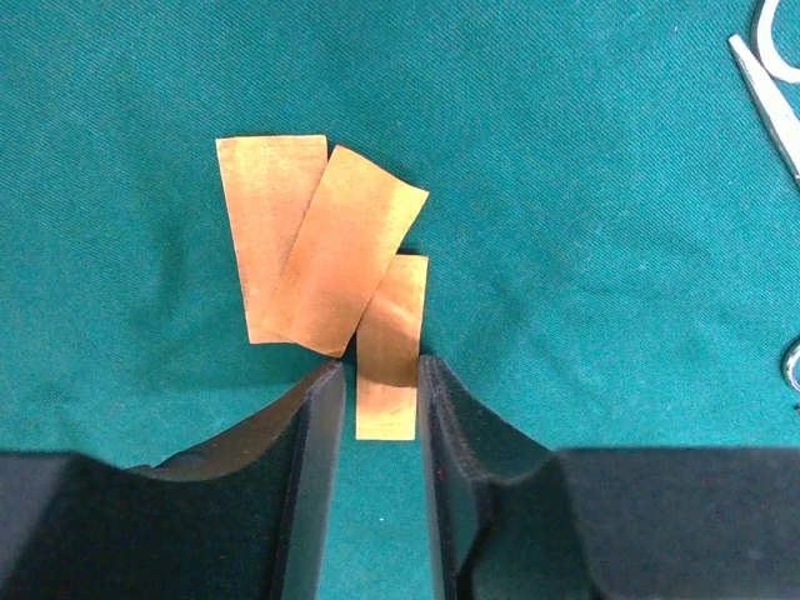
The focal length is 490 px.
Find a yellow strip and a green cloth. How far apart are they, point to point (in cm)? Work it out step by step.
Yellow strip: pixel (390, 328), depth ≈ 13.8 cm
Green cloth: pixel (606, 228), depth ≈ 13.0 cm
Gap across the image ≈ 6.4 cm
Depth gap = 13.8 - 13.0 = 0.8 cm
Total distance = √(gap across the image² + depth gap²) = √(6.4² + 0.8²) = 6.4 cm
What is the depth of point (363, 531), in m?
0.181
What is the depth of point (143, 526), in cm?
3.9
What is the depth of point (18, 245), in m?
0.118
